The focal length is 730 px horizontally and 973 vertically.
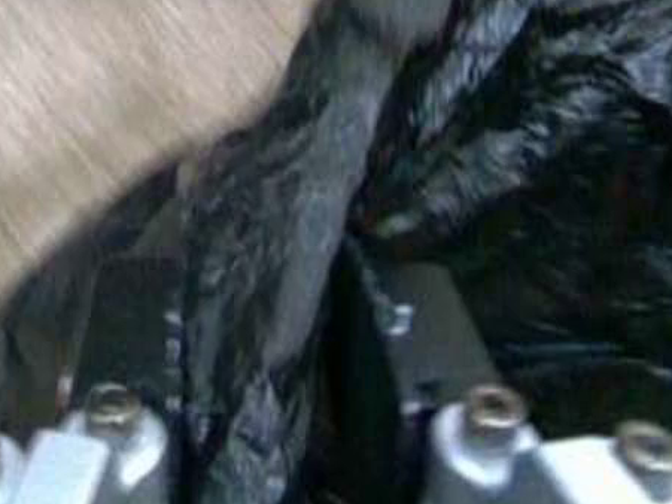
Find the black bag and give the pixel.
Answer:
(258,321)

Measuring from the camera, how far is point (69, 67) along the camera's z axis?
461 millimetres

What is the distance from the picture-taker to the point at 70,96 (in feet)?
1.480

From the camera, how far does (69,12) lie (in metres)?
0.481

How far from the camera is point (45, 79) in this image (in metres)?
0.447

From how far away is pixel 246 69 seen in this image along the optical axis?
543 mm

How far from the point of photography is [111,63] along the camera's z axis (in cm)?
47.9

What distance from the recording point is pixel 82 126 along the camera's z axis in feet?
1.461

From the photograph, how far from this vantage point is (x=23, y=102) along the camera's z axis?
43.1 centimetres
